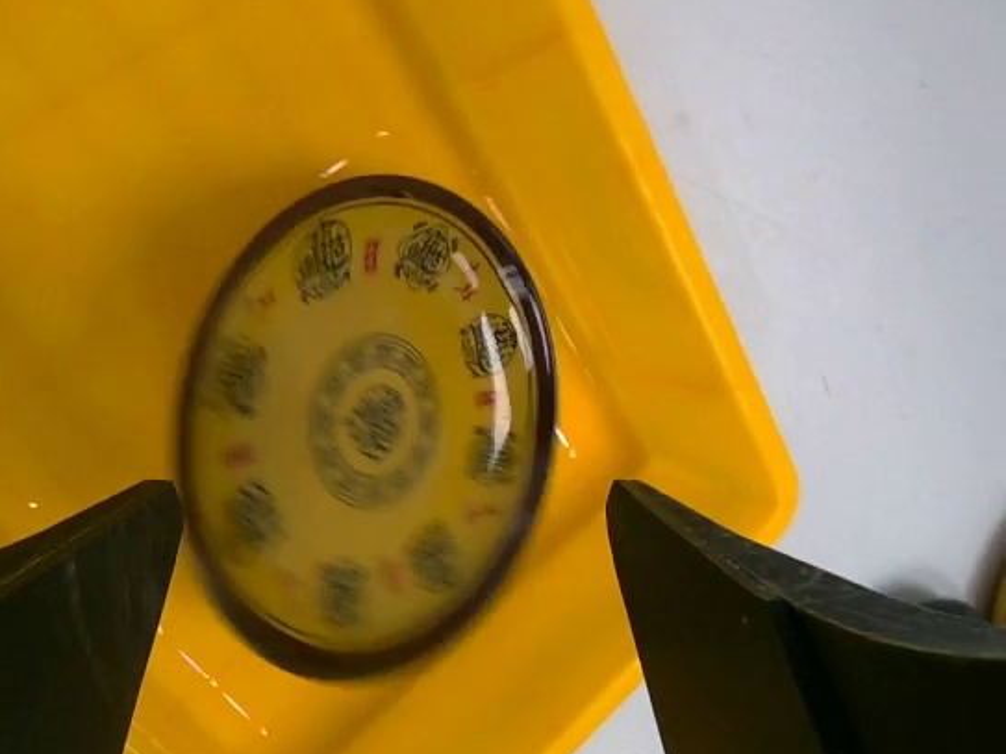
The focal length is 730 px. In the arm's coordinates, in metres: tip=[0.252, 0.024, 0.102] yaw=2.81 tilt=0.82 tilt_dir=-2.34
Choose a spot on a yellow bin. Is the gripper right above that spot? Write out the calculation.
Yellow bin: at (62, 141)
Where the gripper would land: (297, 436)
Gap right in the image ~ -0.057 m
Gap up in the image ~ 0.083 m
Image right, in the arm's axes = (cos(yaw), sin(yaw)) = (cos(2.81), sin(2.81)) = (-0.946, 0.326)
Image up, in the arm's axes = (-sin(yaw), cos(yaw)) = (-0.326, -0.946)
Move = gap right * image right + gap up * image up = -0.057 * (-0.946, 0.326) + 0.083 * (-0.326, -0.946) = (0.027, -0.097) m
Target = tip + move = (0.252, 0.024) + (0.027, -0.097) = (0.279, -0.073) m
Length of the move = sqrt(0.027**2 + (-0.097)**2) = 0.101 m
Lined up (within 0.02 m)? 0.101 >= 0.02, so no
